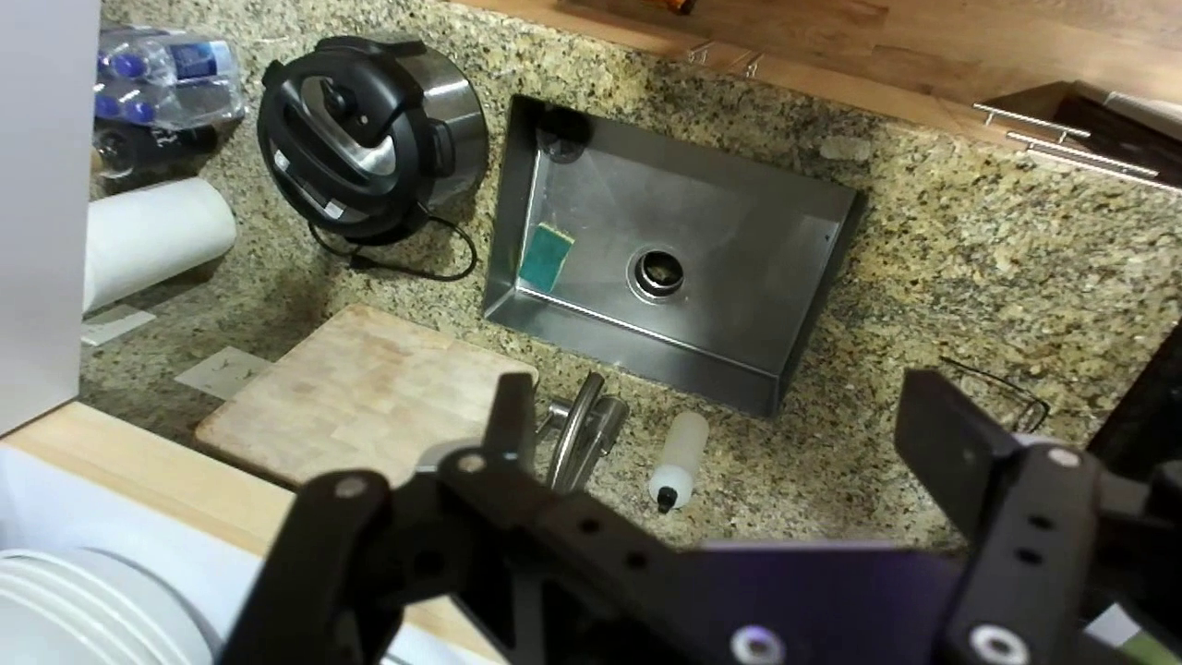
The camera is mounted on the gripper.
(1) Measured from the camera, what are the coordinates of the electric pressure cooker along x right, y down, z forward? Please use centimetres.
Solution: (-26.3, -22.6, 79.0)
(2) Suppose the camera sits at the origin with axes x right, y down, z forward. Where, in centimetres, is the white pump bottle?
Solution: (13.5, 17.6, 103.1)
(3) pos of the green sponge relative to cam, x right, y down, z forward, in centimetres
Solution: (-8.5, -13.6, 122.0)
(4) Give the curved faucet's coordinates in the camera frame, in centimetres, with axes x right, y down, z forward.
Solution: (-2.2, 11.1, 79.3)
